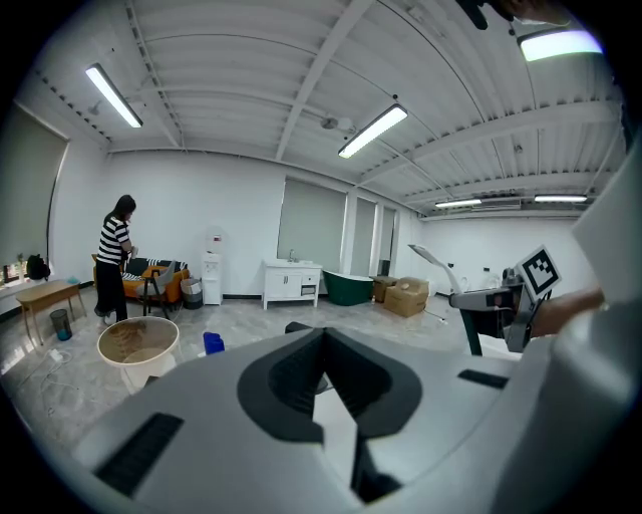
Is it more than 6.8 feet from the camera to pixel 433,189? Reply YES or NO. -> YES
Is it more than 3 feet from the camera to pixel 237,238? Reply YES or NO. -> YES
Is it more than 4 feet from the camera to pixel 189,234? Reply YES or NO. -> YES
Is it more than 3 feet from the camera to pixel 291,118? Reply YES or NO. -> YES
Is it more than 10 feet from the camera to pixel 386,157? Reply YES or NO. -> NO
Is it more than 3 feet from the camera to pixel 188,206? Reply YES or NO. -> YES
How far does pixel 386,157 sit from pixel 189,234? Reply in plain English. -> The distance is about 11.5 feet.
